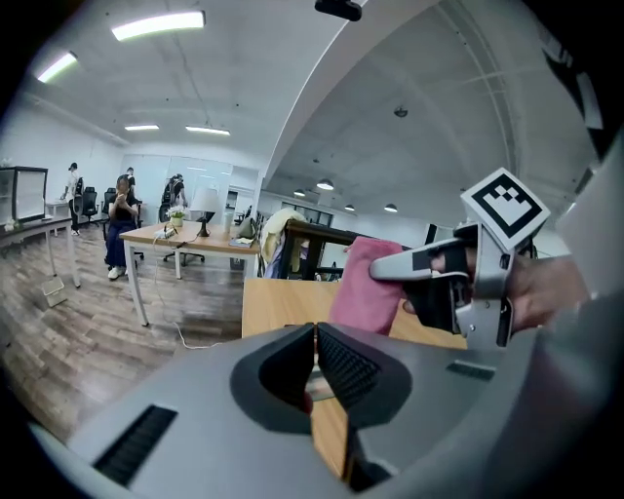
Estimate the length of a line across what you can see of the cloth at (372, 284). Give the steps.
Actual span ~ 8.2 cm
Edge pixels: (342, 276), (406, 294)
Span in the image = sqrt((406 - 342)**2 + (294 - 276)**2) = 66 px
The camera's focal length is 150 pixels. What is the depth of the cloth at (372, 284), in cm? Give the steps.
Distance = focal length * actual span / span in the image = 150 * 8.2 / 66 = 18.6 cm
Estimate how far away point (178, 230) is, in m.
0.956
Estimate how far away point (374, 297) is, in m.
0.160
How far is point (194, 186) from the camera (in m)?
3.538
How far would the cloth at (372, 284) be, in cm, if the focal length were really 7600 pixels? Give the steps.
Distance = focal length * actual span / span in the image = 7600 * 8.2 / 66 = 944.2 cm
